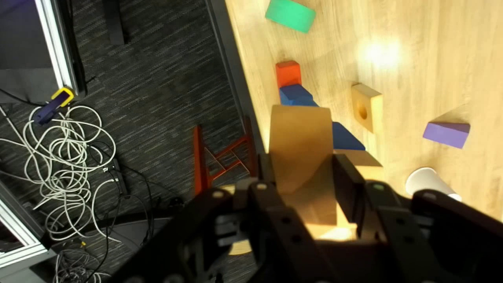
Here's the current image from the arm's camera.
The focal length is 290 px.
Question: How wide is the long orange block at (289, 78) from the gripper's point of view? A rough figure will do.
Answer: Approx. 42 millimetres.

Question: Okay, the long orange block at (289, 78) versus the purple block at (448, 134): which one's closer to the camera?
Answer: The long orange block.

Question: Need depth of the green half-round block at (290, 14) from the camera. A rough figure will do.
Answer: Approx. 452 millimetres.

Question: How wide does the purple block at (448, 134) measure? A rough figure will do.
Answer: Approx. 45 millimetres.

